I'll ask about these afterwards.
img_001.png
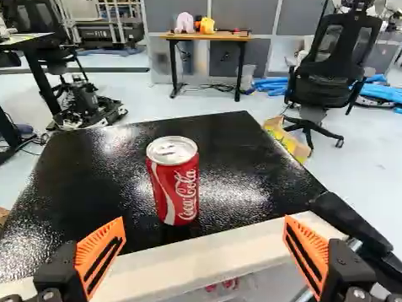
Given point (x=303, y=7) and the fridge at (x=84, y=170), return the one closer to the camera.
fridge at (x=84, y=170)
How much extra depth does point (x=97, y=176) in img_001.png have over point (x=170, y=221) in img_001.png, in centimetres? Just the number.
8.8
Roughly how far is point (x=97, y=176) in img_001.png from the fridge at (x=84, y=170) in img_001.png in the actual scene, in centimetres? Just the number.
3.0
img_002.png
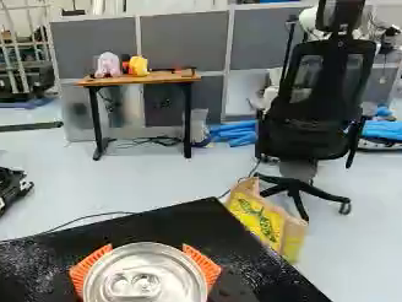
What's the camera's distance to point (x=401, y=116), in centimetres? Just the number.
414.3
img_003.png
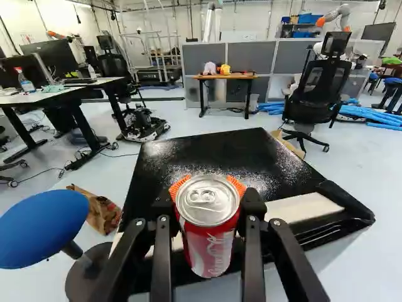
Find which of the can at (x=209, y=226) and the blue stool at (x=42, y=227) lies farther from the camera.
blue stool
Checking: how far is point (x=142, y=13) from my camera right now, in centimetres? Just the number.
578.7
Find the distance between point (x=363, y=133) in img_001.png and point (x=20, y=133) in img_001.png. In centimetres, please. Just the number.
338.8
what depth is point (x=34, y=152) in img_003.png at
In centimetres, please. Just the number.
207.6
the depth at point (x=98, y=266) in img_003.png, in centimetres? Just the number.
81.5
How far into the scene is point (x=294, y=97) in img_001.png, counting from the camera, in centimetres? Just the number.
182.2
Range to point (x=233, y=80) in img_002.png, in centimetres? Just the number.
315.0
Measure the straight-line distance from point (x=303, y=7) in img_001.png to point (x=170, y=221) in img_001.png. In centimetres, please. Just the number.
320.1
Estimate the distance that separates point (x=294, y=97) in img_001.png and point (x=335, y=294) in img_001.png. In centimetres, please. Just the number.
194.7
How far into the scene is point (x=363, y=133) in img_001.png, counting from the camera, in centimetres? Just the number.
211.8
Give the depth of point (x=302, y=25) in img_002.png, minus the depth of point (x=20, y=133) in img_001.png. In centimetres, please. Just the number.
50.2
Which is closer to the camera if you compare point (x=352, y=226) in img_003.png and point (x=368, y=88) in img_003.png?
point (x=352, y=226) in img_003.png
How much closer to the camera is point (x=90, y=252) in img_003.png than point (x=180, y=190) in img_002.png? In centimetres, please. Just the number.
129.4
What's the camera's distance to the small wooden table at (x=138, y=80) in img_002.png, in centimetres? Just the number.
241.1
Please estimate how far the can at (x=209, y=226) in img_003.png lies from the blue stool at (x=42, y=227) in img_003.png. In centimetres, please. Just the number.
67.8
